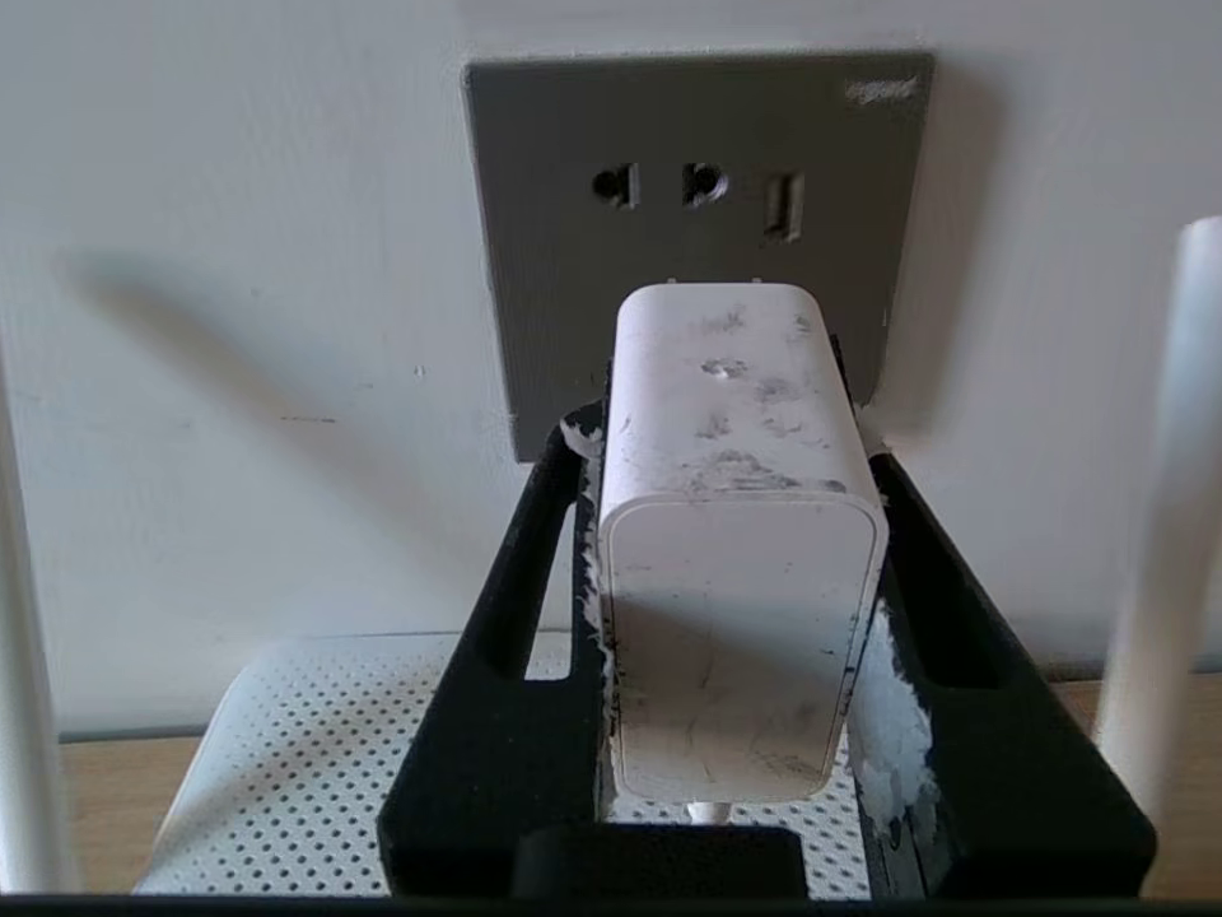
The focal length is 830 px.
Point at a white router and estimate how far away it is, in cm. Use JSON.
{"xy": [298, 766], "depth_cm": 21.0}
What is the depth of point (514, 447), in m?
0.198
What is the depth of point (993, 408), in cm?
20.6
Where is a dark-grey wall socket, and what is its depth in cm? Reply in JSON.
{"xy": [700, 191], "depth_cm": 16.2}
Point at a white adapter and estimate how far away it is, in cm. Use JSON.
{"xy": [737, 510], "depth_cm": 8.6}
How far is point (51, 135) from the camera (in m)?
0.160
